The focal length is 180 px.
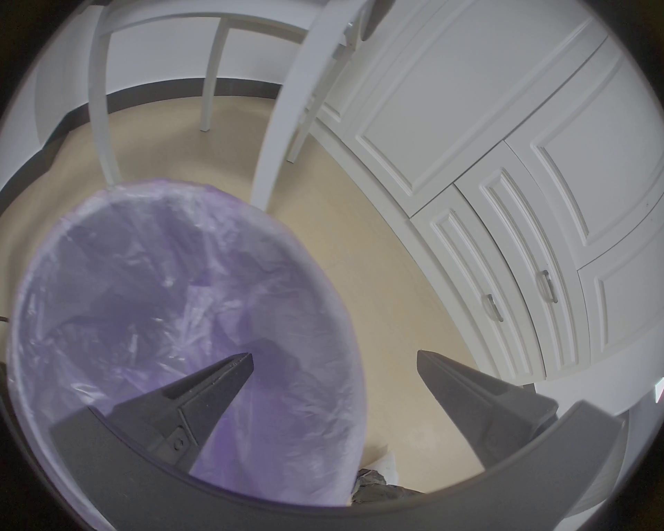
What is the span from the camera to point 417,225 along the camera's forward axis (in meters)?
0.55

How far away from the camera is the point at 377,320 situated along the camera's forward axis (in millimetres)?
420

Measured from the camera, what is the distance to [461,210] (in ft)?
1.41

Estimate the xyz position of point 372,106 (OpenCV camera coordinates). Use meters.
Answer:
(0.136, -0.531, 0.467)

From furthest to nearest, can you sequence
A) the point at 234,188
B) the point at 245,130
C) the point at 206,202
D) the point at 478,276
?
1. the point at 245,130
2. the point at 478,276
3. the point at 234,188
4. the point at 206,202

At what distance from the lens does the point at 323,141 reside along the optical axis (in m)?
0.68

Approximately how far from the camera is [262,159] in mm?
181

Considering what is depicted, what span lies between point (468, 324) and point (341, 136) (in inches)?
33.30

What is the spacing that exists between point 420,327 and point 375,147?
1.964 ft

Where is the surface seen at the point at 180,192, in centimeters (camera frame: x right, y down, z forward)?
(-9.4, -4.5, 8.5)

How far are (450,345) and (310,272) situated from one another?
644mm

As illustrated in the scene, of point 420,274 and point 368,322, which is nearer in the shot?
point 368,322

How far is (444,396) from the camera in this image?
0.209 ft

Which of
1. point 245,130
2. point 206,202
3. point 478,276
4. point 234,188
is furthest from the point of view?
point 245,130

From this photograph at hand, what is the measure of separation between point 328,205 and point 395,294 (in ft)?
1.08

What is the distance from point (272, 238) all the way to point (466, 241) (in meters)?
0.56

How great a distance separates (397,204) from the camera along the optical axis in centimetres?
57.7

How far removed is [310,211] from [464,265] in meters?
0.49

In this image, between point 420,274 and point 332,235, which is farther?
point 420,274

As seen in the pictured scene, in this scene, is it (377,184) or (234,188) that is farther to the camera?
(377,184)

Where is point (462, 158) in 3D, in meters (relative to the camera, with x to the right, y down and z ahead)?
(0.351, -0.289, 0.369)

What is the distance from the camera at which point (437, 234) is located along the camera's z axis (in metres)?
0.51

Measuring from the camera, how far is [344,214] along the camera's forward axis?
0.54 m
